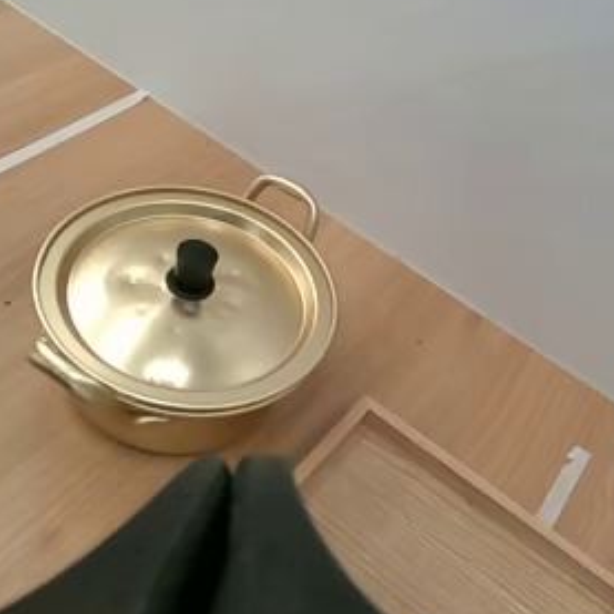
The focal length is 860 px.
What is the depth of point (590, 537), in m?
0.523
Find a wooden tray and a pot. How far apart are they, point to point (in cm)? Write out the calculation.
Wooden tray: at (459, 568), depth ≈ 47.5 cm
Pot: at (185, 302), depth ≈ 47.4 cm
Difference across the image ≈ 21.2 cm
Depth difference = 47.5 - 47.4 = 0.1 cm
Total distance = √(difference across the image² + depth difference²) = √(21.2² + 0.1²) = 21.2 cm
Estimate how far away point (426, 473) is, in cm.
51.5
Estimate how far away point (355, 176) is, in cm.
64.9
